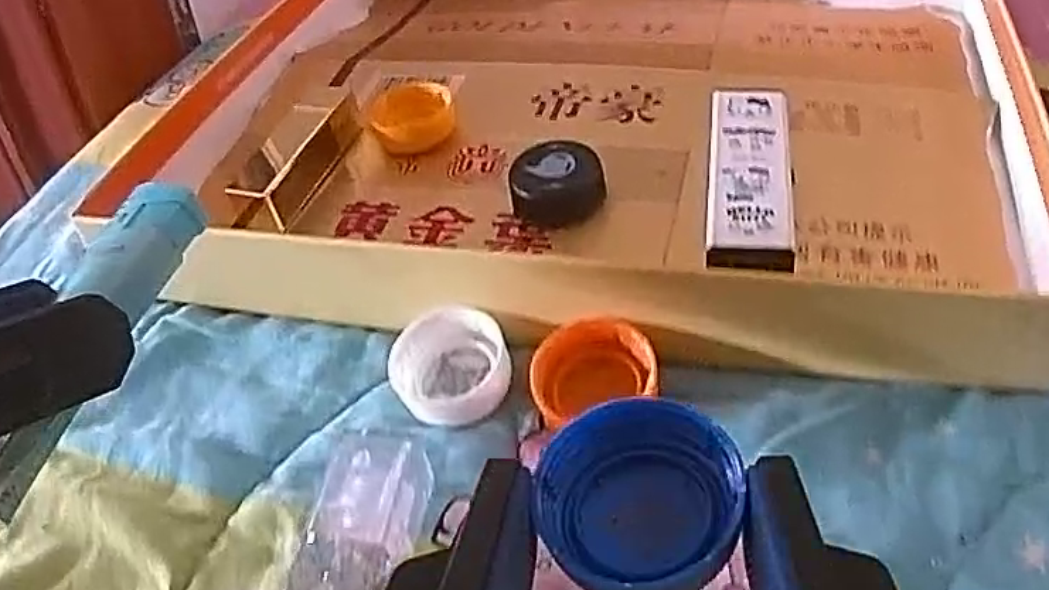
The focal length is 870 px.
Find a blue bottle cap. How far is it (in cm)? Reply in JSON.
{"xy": [640, 486], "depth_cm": 12.3}
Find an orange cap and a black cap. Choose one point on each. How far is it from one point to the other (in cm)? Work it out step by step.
Orange cap: at (585, 365), depth ≈ 21.9 cm
Black cap: at (554, 180), depth ≈ 26.7 cm
Difference in the image plane ≈ 5.3 cm
Depth difference = 26.7 − 21.9 = 4.8 cm
Total distance = √(difference in the image plane² + depth difference²) = √(5.3² + 4.8²) = 7.2 cm
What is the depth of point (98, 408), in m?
0.22
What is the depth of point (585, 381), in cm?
21.8
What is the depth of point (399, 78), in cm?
33.6
